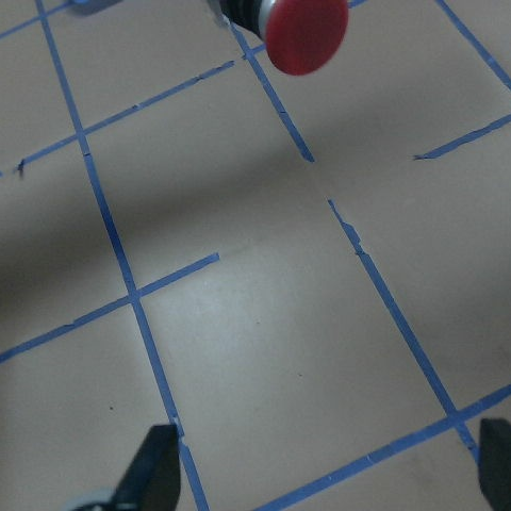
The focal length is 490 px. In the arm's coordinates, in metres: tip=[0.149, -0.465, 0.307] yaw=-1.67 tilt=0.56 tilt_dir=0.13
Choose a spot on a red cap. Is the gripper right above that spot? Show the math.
Red cap: at (305, 31)
Where the gripper would land: (361, 469)
Offset right in the picture: about -0.001 m
Offset up in the picture: about 0.193 m
Picture right, in the arm's axes = (cos(yaw), sin(yaw)) = (cos(-1.67), sin(-1.67)) = (-0.099, -0.995)
Picture up, in the arm's axes = (-sin(yaw), cos(yaw)) = (0.995, -0.099)
Move = offset right * picture right + offset up * picture up = -0.001 * (-0.099, -0.995) + 0.193 * (0.995, -0.099) = (0.192, -0.018) m
Target = tip + move = (0.149, -0.465) + (0.192, -0.018) = (0.341, -0.483) m
Length of the move = sqrt(0.192^2 + (-0.018)^2) = 0.193 m
Lined up (within 0.02 m)? 0.193 >= 0.02, so no
